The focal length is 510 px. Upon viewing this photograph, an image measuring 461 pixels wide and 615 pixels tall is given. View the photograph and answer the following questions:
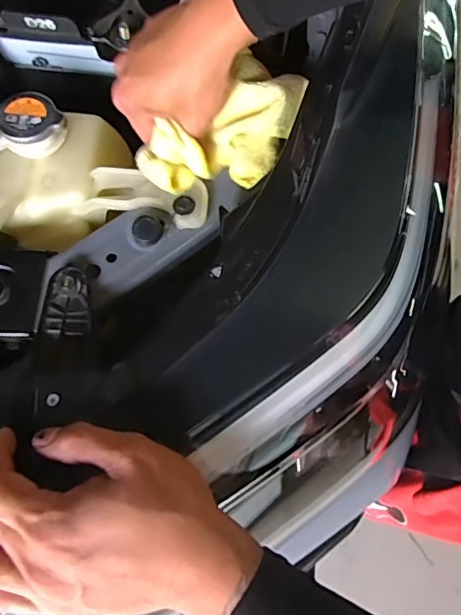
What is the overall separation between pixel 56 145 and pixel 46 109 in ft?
0.10

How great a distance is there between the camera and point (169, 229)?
1.358ft

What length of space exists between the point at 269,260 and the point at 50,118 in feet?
0.71

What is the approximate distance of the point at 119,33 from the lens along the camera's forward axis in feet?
1.30

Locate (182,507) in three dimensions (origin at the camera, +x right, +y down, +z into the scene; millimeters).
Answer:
(-24, 105, 304)

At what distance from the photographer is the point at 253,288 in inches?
13.42

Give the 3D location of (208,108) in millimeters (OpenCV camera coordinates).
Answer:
(-16, -142, 349)

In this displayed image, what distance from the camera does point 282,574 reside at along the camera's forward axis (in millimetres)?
326

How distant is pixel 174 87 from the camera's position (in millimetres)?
339

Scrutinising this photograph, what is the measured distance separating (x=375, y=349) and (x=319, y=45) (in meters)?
0.28

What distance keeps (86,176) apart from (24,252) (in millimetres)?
76

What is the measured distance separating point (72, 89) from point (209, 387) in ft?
1.05

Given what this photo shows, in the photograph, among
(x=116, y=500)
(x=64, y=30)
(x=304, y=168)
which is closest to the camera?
(x=116, y=500)

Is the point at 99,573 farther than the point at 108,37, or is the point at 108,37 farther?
the point at 108,37

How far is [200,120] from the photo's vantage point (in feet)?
1.18

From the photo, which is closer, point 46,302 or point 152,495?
point 152,495

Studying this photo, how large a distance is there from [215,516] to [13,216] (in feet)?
0.92

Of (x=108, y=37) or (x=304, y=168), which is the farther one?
(x=108, y=37)

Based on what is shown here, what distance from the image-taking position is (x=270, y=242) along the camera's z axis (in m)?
0.34

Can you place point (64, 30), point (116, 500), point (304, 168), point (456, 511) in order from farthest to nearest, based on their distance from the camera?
point (456, 511)
point (64, 30)
point (304, 168)
point (116, 500)

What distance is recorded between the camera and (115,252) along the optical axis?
1.355 ft

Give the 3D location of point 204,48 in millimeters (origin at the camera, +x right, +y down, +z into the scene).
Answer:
(-17, -169, 313)

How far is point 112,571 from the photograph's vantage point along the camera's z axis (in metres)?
0.30
